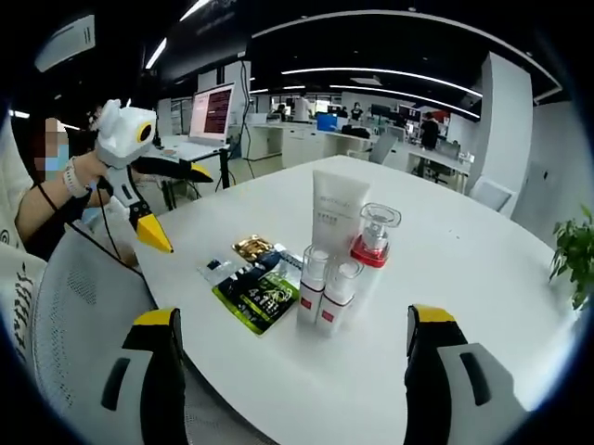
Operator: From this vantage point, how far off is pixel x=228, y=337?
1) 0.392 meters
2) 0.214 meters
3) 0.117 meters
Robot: 2
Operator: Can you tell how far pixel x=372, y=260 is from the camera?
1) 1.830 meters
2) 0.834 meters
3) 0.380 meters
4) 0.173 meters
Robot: 4
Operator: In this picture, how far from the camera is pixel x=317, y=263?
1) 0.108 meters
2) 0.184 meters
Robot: 2
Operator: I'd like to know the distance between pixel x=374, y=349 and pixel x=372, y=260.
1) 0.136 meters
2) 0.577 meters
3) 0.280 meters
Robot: 1
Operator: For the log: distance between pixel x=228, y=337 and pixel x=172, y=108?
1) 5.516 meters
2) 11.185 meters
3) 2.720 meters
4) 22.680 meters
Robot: 1
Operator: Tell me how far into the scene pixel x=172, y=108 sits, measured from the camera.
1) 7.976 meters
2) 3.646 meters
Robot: 2
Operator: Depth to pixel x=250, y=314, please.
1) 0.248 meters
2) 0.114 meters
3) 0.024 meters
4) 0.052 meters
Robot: 1
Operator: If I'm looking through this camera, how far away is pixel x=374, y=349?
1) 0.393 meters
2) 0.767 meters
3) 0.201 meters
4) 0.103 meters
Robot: 3
